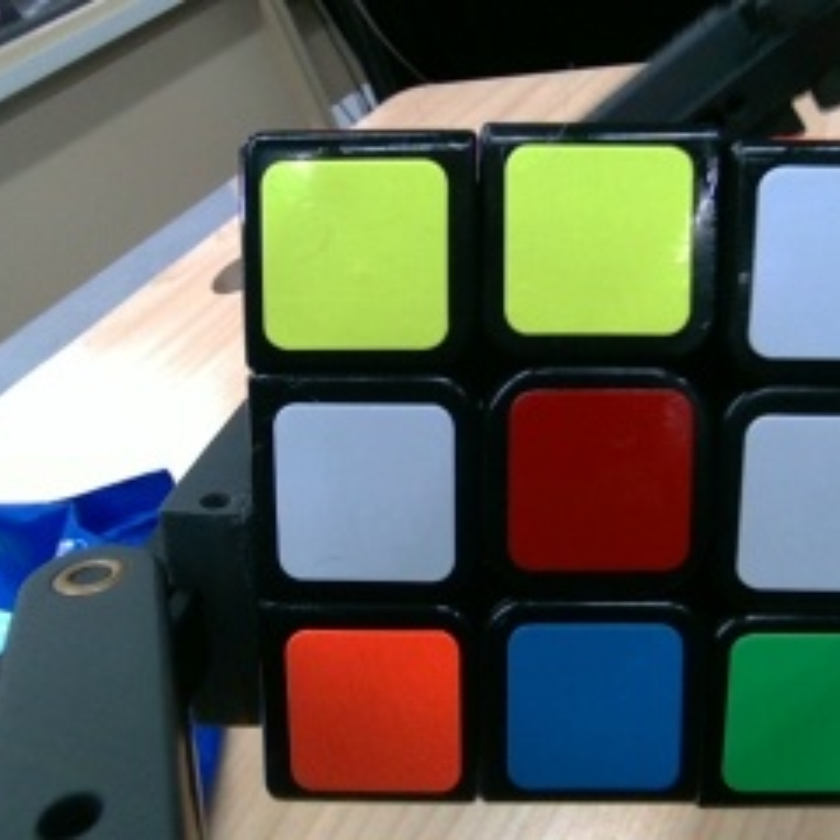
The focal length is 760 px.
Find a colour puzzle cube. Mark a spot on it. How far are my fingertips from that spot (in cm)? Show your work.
Where the fingertips would meet: at (536, 470), depth ~ 11.4 cm
Colour puzzle cube: at (600, 327), depth ~ 6.5 cm
Forward = object depth - fingertip depth = 6.5 - 11.4 = -4.9 cm
Right of the fingertips ~ 0.1 cm
Down from the fingertips ~ -1.5 cm
Total distance = sqrt(forward**2 + right**2 + down**2) = sqrt((-4.9)**2 + 0.1**2 + (-1.5)**2) = 5.1 cm
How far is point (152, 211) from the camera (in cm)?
157.5
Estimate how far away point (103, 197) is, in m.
1.491
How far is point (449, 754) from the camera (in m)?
0.073
